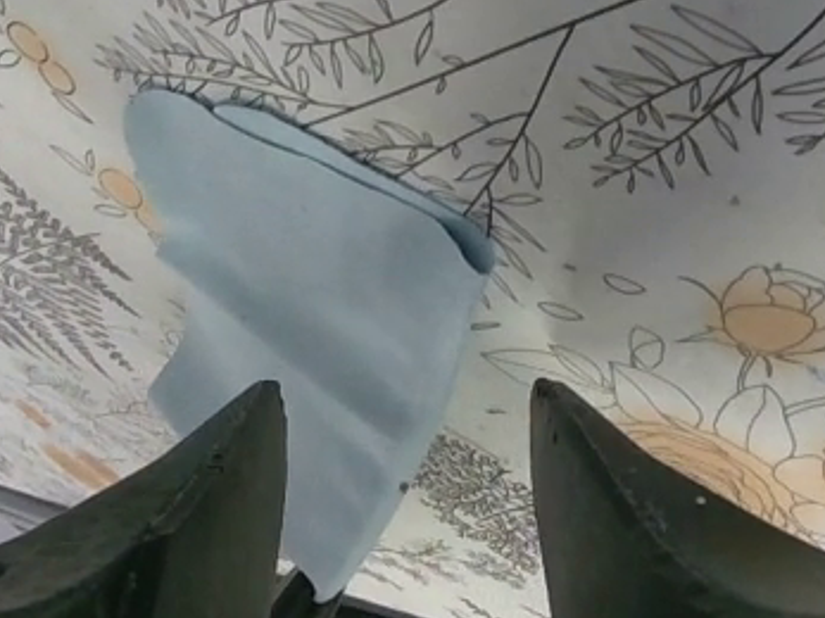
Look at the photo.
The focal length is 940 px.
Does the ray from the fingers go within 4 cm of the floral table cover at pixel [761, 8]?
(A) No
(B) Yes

A

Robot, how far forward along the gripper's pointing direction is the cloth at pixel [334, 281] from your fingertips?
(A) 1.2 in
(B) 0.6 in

A

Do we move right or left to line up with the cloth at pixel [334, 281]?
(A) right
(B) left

B

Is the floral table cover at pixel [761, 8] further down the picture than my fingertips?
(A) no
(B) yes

A

